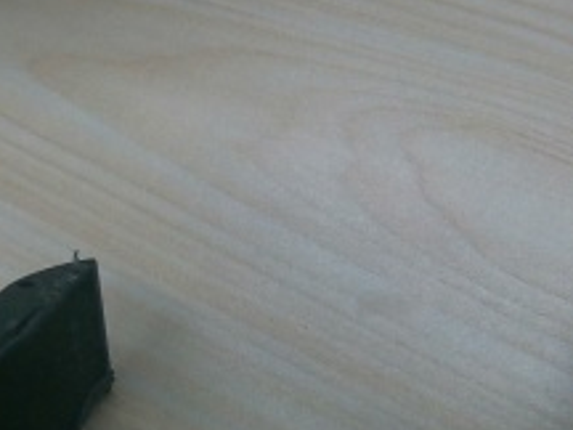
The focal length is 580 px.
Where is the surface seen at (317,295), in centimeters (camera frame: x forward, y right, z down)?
(10.4, 0.6, 1.5)

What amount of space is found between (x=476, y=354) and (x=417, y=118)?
52mm

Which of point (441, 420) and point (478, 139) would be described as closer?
point (441, 420)

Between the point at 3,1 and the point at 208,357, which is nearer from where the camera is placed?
the point at 208,357

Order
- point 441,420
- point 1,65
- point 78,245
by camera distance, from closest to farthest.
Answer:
point 441,420
point 78,245
point 1,65

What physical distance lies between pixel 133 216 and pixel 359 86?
0.056 m

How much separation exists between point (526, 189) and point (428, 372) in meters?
0.043

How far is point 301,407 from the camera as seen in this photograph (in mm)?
94

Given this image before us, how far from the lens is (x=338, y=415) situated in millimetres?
93

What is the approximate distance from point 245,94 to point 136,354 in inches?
2.38

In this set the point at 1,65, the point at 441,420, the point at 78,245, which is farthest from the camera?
the point at 1,65

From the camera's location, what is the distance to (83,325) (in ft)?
0.259

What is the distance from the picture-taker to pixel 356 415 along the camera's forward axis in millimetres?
92

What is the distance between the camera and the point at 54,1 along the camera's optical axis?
14.8 centimetres

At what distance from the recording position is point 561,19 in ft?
0.442

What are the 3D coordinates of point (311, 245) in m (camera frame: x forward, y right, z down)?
(0.109, 0.005, 0.006)

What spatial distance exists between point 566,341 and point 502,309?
12 millimetres

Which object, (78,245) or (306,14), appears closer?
(78,245)

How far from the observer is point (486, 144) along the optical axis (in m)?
0.118

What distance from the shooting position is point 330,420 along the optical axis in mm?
92

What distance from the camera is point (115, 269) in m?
0.110

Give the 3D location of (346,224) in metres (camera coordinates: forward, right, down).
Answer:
(0.111, 0.012, 0.002)

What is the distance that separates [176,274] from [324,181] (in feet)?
0.112
